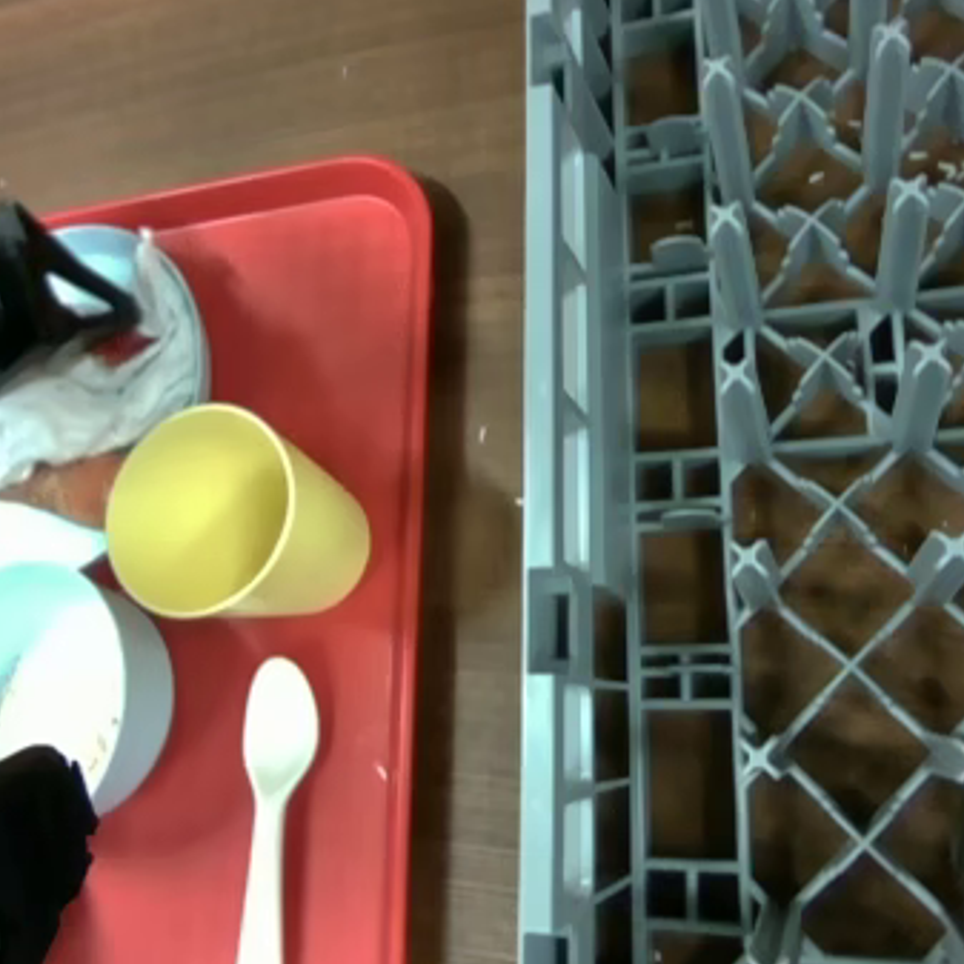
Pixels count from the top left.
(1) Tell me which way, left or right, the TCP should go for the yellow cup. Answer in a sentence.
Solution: The yellow cup is positioned to the gripper's left.
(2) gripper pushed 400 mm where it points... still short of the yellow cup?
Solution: nope
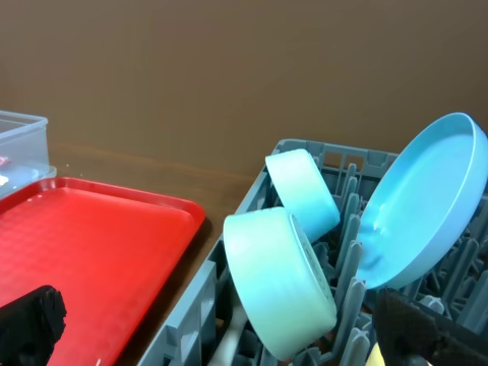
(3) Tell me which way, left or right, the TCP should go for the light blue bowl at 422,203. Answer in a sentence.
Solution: The light blue bowl at 422,203 is positioned to the gripper's right.
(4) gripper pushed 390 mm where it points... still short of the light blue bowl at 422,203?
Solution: nope
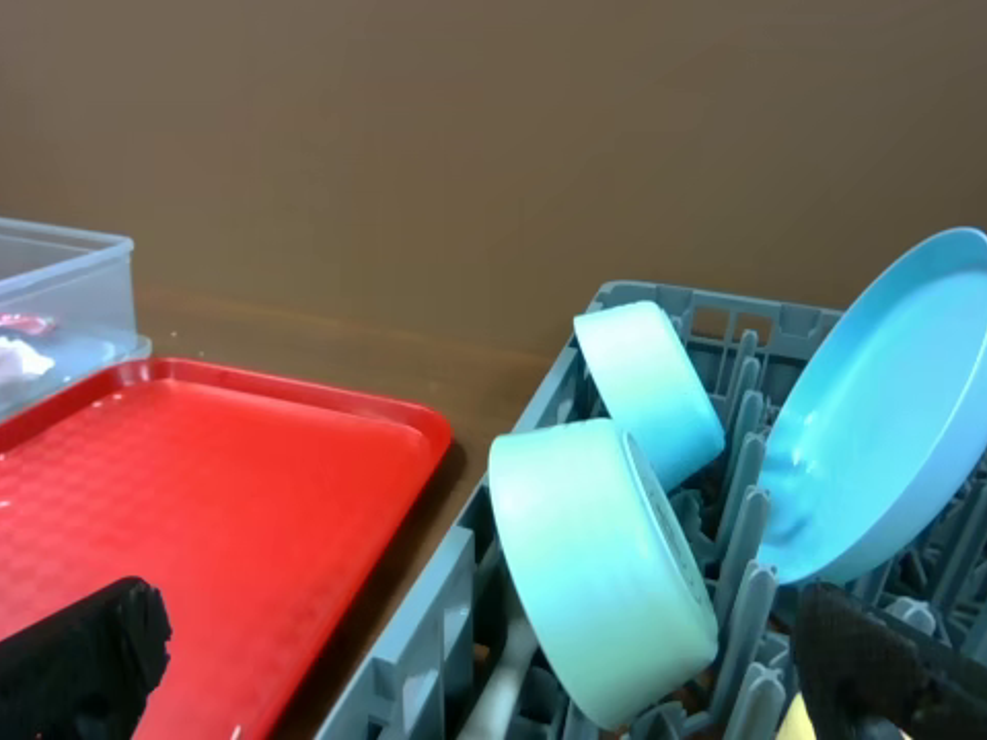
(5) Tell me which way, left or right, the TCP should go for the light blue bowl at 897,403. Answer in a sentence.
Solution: The light blue bowl at 897,403 is positioned to the gripper's right.
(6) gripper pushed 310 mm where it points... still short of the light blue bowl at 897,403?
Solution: nope
